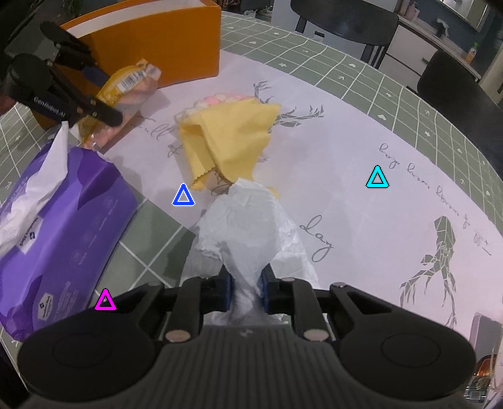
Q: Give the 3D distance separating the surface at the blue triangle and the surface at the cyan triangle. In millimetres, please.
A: My estimate is 219 millimeters.
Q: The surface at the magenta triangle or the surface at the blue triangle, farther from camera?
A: The surface at the blue triangle, I'd say.
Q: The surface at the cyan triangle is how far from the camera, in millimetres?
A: The camera is 249 millimeters from the surface at the cyan triangle.
